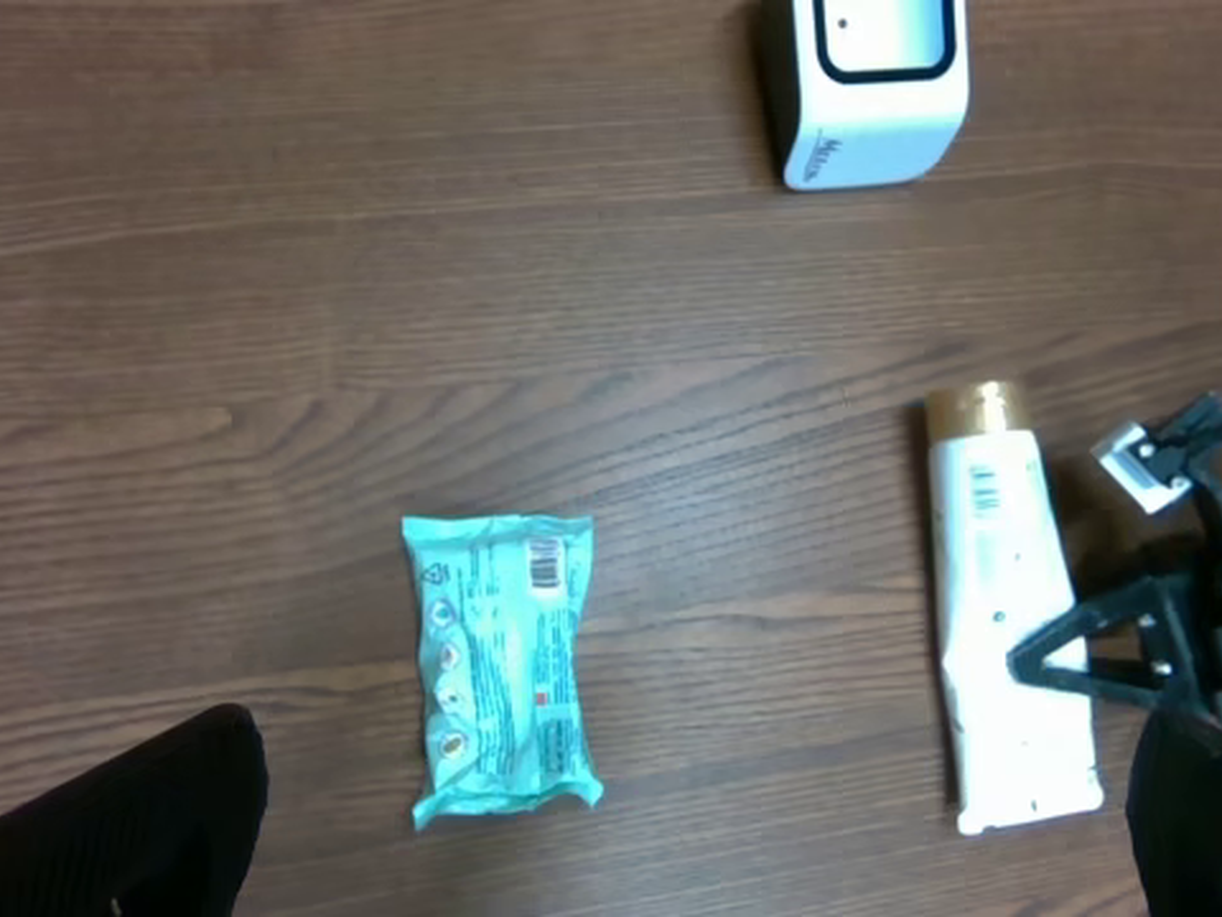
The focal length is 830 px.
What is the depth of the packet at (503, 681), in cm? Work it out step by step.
Actual span ≈ 12.6 cm
Edges: (497, 517), (508, 810)
Apparent span = sqrt((508 - 497)^2 + (810 - 517)^2) = 293 px
Distance = focal length * actual span / apparent span = 830 * 12.6 / 293 = 35.7 cm
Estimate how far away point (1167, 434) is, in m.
0.36
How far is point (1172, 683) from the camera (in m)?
0.34
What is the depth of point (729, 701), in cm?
39.2
